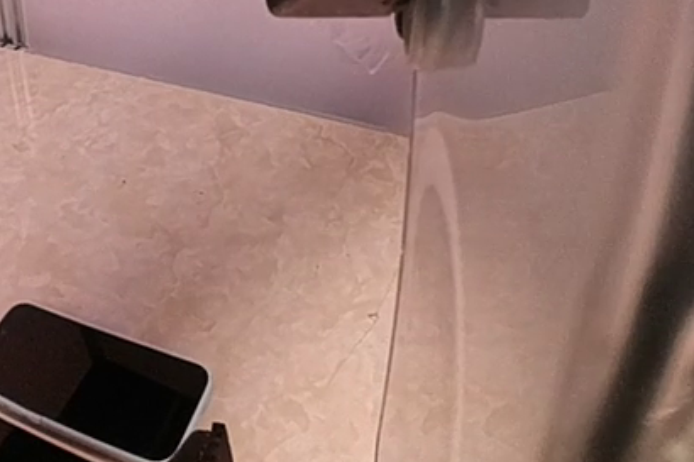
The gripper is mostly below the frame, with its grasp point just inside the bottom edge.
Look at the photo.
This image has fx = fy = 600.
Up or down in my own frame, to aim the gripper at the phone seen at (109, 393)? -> down
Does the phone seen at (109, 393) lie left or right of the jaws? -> left
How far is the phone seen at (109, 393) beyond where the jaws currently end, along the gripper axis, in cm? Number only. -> 15.3
